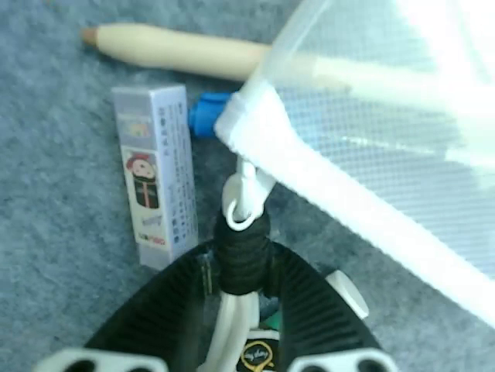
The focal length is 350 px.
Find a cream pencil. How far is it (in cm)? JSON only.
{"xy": [178, 50], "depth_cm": 9.9}
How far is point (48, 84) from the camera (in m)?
0.111
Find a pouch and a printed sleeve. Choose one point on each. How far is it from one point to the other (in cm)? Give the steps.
Pouch: at (387, 123), depth: about 10.9 cm
Printed sleeve: at (155, 175), depth: about 10.7 cm
Offset across the image: about 7.4 cm
Depth offset = 10.9 - 10.7 = 0.2 cm
Total distance = sqrt(offset across the image^2 + depth offset^2) = sqrt(7.4^2 + 0.2^2) = 7.4 cm
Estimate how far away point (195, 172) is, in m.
0.123
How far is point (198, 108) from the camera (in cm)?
10.6
